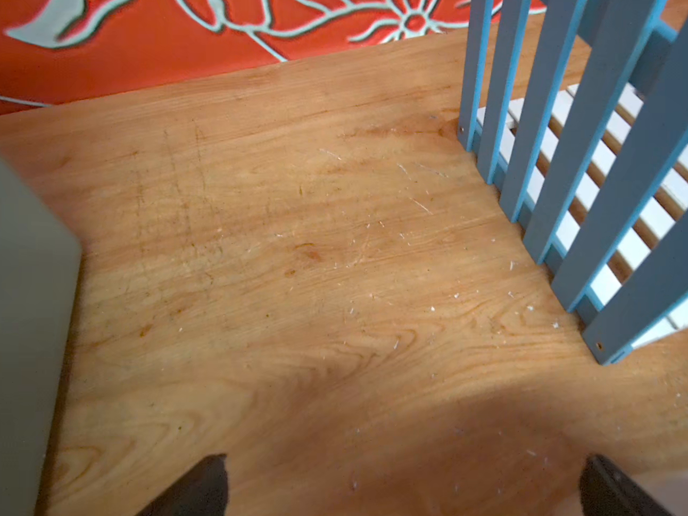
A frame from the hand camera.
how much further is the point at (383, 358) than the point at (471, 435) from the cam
3.1 cm more distance.
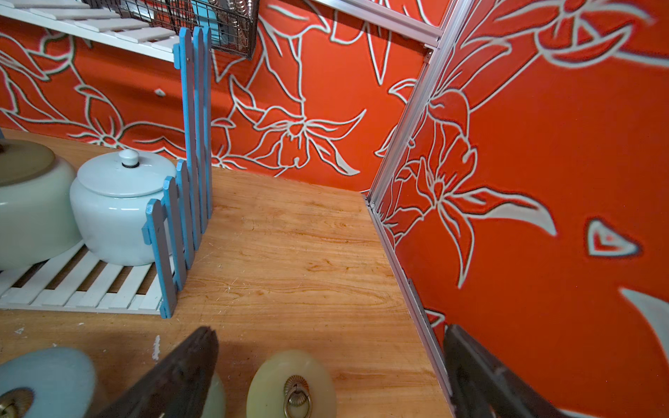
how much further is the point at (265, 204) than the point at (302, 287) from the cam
13.4 cm more distance.
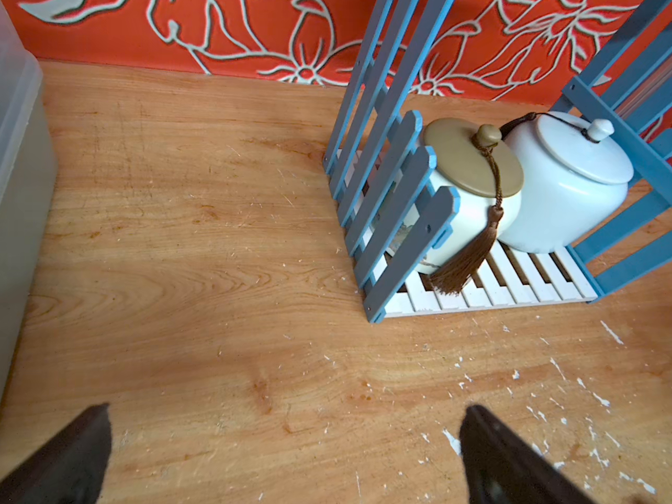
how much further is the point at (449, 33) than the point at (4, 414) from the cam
36.2 cm more distance.
